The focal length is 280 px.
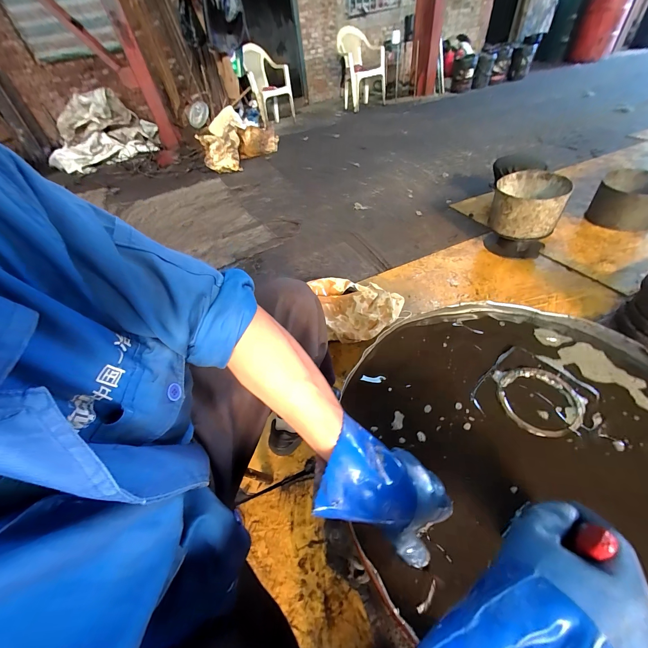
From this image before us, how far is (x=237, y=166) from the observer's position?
2446mm

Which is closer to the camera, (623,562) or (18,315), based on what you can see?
(18,315)

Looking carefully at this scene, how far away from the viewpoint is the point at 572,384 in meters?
0.482

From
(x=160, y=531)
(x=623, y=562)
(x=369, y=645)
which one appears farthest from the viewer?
(x=369, y=645)

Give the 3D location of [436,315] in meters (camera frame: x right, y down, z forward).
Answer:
(0.248, -0.018, 0.626)

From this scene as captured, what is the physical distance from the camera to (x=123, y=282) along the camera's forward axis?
0.232 meters

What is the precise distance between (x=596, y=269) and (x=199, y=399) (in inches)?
64.80

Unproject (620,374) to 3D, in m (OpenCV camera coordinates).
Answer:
(0.514, 0.087, 0.489)

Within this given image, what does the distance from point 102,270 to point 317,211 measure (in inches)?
68.32

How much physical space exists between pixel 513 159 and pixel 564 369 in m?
1.526

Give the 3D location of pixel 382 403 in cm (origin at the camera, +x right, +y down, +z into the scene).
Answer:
(10.2, 14.0, 49.6)

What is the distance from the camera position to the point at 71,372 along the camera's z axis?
0.696 ft

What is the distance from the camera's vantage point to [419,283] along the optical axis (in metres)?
1.293

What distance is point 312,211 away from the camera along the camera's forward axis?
182.1 centimetres

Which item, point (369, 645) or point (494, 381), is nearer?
point (494, 381)

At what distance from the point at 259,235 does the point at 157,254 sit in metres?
1.526

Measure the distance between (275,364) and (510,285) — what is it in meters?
1.285

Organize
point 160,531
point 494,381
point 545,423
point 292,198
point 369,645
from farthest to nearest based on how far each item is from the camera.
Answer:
point 292,198 → point 369,645 → point 494,381 → point 545,423 → point 160,531

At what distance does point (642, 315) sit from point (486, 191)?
3.889 ft

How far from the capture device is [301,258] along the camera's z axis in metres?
1.560

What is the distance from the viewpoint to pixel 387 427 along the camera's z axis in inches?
18.53

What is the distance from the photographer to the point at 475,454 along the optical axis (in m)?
0.427

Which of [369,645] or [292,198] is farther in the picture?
[292,198]
